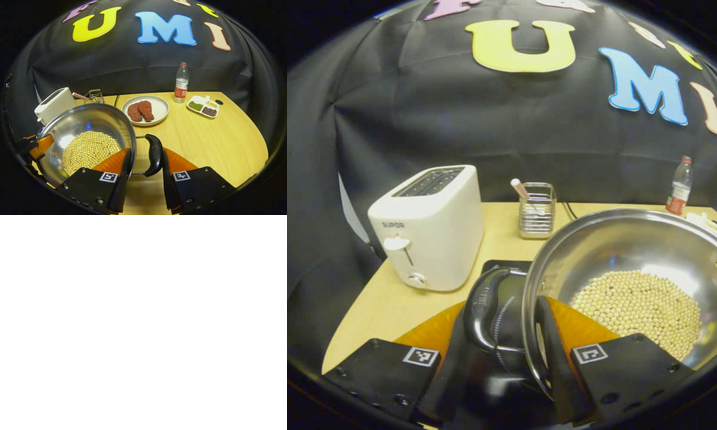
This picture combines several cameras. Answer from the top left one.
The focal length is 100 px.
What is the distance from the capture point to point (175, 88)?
453 mm

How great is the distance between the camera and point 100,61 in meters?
0.455

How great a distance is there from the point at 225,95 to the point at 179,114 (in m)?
0.459

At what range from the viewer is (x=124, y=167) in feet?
0.263

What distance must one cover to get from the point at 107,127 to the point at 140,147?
127 mm

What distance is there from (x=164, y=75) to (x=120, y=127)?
1.466 ft

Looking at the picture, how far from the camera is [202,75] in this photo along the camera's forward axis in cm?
49.2

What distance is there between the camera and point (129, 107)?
42.4 cm

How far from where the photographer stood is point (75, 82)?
0.498 meters

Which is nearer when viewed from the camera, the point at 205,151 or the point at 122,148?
the point at 122,148

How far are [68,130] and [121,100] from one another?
34.2cm

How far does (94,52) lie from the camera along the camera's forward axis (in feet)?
1.346

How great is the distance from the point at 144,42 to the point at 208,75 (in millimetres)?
450

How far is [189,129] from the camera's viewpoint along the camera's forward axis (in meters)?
0.320

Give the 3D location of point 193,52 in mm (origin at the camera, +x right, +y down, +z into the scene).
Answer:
(292, -366, 413)

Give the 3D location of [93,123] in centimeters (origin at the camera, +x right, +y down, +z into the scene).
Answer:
(-13.5, 4.7, 23.0)

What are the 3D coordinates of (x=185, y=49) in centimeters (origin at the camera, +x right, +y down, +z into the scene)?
(23.5, -37.2, 41.1)

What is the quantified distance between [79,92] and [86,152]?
0.546 meters

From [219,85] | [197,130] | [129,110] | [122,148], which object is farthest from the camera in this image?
[219,85]

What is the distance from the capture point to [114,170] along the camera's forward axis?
7.3 centimetres

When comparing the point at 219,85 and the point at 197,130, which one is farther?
the point at 219,85

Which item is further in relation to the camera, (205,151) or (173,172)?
(205,151)

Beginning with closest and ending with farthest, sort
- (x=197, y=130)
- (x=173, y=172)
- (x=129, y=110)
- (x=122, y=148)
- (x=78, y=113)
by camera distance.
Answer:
(x=173, y=172) < (x=122, y=148) < (x=78, y=113) < (x=197, y=130) < (x=129, y=110)
